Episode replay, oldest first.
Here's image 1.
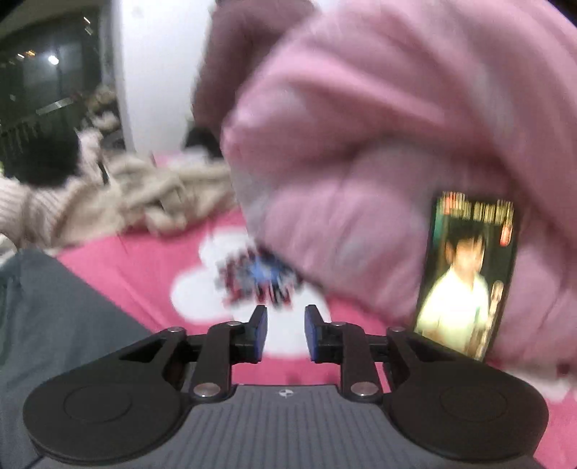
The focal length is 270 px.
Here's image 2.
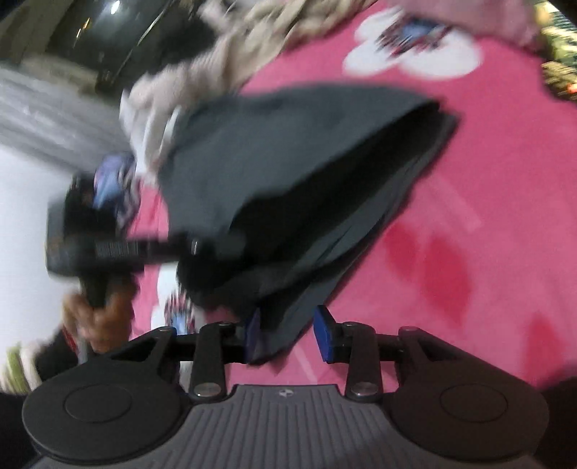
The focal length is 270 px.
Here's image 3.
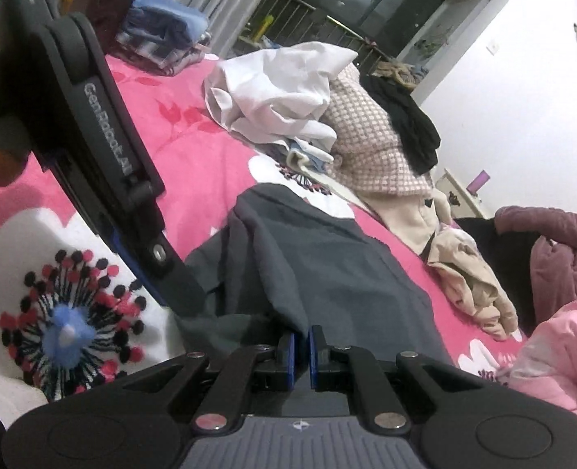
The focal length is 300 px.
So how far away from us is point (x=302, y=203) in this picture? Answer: 32.1 centimetres
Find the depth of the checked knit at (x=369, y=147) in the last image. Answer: 50.1 centimetres
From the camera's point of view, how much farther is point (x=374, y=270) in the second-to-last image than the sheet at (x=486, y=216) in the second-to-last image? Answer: 5.0 centimetres
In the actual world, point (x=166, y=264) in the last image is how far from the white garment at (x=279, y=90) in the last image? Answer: 42.8 centimetres
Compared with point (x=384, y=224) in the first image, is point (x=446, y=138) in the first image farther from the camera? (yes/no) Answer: No
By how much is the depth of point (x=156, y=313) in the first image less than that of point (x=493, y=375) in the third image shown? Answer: 13.2 centimetres
